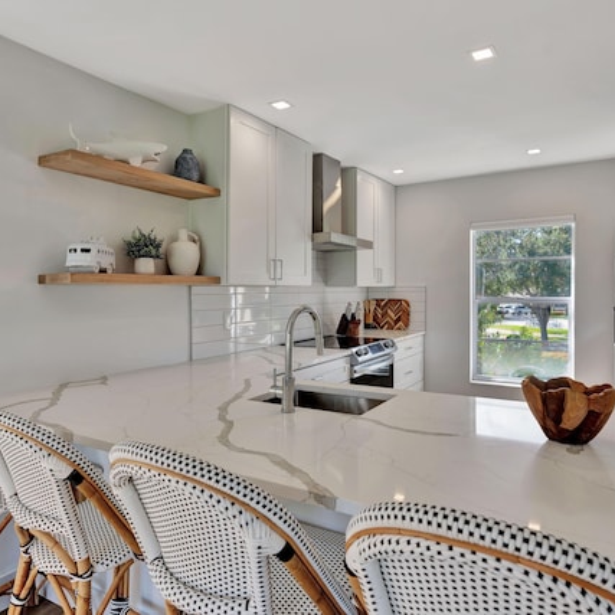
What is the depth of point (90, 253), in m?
2.057
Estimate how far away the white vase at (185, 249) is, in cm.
258.6
